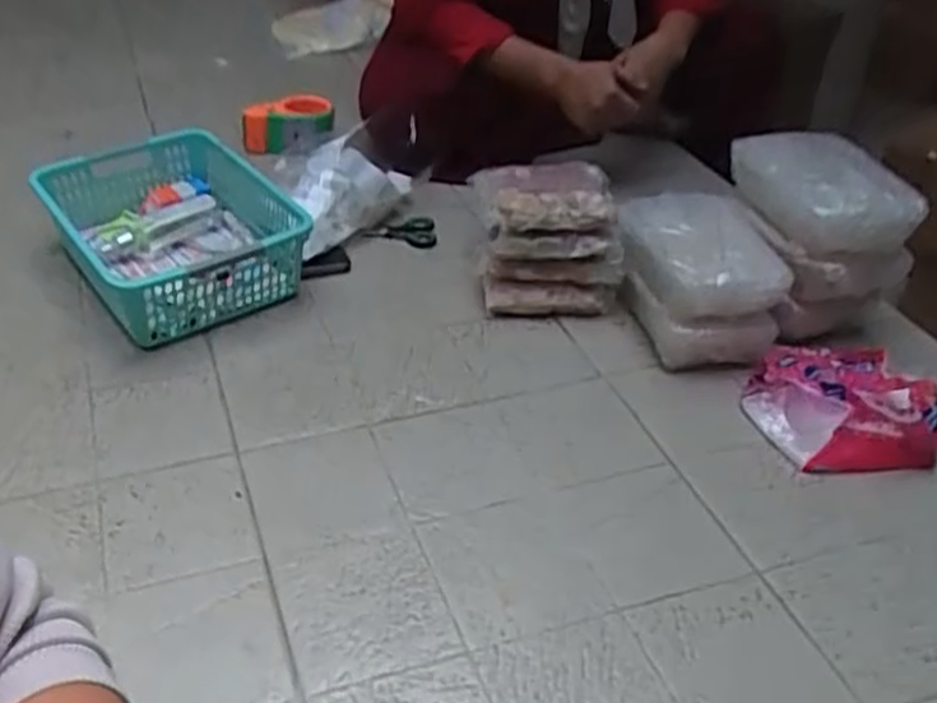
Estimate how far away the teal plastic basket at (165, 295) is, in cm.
103.3
